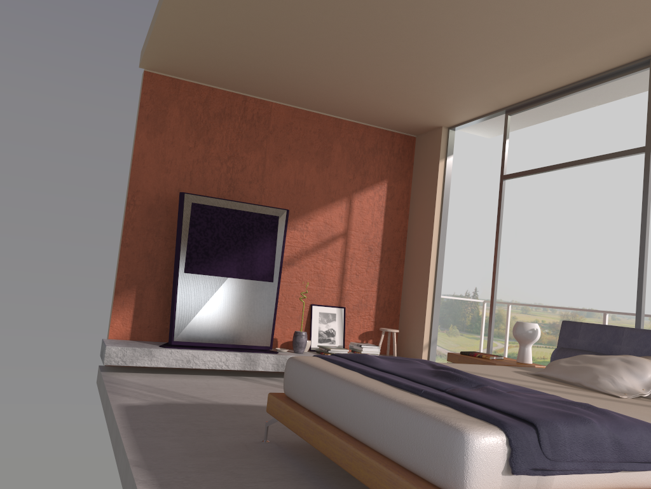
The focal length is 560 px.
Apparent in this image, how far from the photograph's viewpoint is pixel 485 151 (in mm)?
23471

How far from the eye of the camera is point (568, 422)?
2.16 meters

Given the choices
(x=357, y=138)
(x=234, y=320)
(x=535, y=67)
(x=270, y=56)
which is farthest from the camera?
(x=357, y=138)

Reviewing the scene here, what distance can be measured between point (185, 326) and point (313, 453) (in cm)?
264

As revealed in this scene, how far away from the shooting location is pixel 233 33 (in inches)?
196

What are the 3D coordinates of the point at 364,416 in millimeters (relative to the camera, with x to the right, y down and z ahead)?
(178, 783, 2566)

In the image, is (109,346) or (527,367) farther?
(109,346)

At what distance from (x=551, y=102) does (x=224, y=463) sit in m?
4.58

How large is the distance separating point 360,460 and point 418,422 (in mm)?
427

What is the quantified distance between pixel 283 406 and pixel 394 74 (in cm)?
352

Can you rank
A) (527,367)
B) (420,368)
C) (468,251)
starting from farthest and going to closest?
(468,251), (527,367), (420,368)

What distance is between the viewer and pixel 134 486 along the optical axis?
2683mm

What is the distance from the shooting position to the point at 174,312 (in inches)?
223

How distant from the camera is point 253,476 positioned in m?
2.93

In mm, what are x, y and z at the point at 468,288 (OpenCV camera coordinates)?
(5839, 1782, 23065)

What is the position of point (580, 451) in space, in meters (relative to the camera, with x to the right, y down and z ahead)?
(0.96, 0.78, 2.12)

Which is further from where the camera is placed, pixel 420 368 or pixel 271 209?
pixel 271 209

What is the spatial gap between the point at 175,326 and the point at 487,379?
346 cm

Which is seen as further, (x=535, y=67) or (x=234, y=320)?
(x=234, y=320)

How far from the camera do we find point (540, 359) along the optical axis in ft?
72.5

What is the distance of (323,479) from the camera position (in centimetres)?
300

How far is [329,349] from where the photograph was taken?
6.32 metres

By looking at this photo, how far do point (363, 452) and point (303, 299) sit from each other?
4.30m
